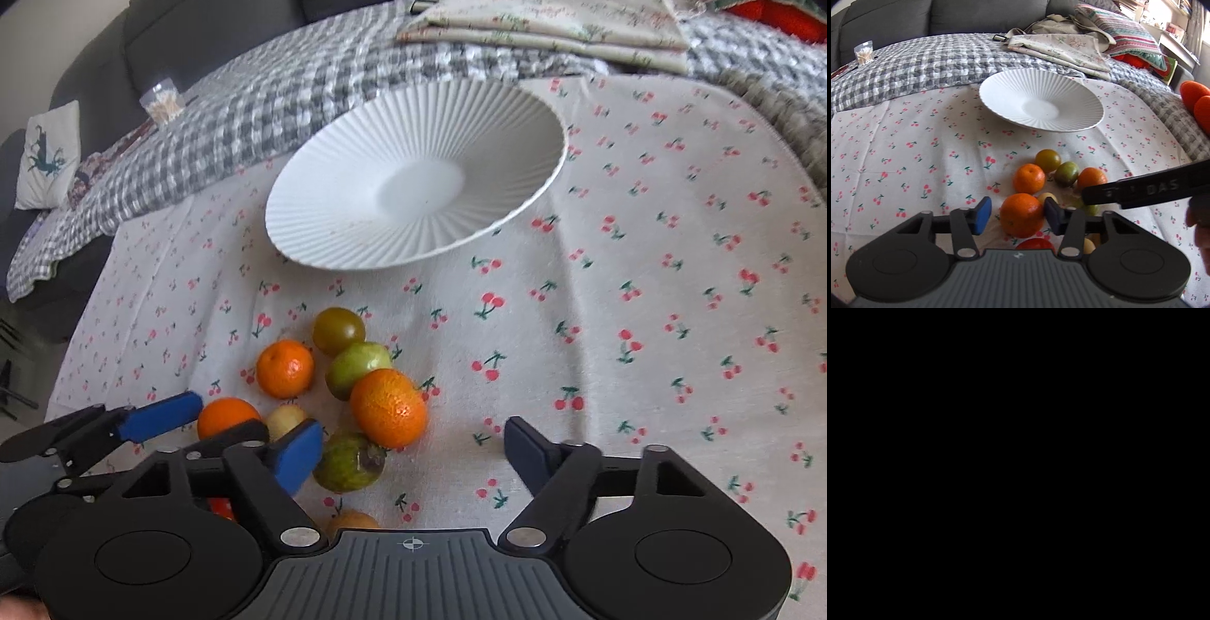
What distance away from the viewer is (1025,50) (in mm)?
391

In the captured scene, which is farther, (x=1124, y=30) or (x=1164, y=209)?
(x=1124, y=30)

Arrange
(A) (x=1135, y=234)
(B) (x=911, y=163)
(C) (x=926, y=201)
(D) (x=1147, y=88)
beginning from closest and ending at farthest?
1. (A) (x=1135, y=234)
2. (C) (x=926, y=201)
3. (B) (x=911, y=163)
4. (D) (x=1147, y=88)

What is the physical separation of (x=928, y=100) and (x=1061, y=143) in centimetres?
26.6

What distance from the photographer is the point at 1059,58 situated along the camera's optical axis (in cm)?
41.0

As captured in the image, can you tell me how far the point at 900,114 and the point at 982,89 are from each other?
17.2cm

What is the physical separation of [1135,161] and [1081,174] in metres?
0.135

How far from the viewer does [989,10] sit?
587 millimetres

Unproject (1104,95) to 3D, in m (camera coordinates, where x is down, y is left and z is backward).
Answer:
(-0.156, -0.213, -0.378)

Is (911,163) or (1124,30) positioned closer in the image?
(911,163)

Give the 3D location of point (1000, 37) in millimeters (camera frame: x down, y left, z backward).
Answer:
(-429, 62, -514)

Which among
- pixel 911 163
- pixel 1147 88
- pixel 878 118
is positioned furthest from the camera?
pixel 1147 88

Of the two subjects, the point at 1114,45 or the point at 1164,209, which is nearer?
the point at 1164,209

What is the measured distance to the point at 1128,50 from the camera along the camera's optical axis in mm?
489

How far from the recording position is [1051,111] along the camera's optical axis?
0.308 metres

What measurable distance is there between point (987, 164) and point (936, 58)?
306 mm

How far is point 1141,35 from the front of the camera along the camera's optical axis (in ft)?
1.501

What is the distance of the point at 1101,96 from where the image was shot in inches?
14.74

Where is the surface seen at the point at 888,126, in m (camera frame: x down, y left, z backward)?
(-0.061, 0.237, -0.255)

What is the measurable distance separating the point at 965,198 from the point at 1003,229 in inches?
2.35

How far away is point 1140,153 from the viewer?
26.3cm

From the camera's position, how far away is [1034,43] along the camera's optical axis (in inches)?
18.02

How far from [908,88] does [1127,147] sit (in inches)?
17.95
